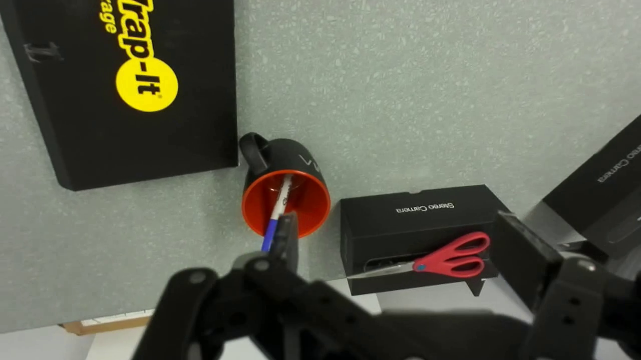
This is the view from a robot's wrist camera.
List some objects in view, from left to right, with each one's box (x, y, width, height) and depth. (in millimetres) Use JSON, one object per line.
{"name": "black Wrap-It box", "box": [0, 0, 238, 190], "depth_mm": 325}
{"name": "black mug", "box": [239, 132, 92, 106], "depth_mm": 361}
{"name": "black Wrap-It box", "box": [340, 185, 168, 111], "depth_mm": 422}
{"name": "red scissors", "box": [347, 232, 143, 47], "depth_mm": 453}

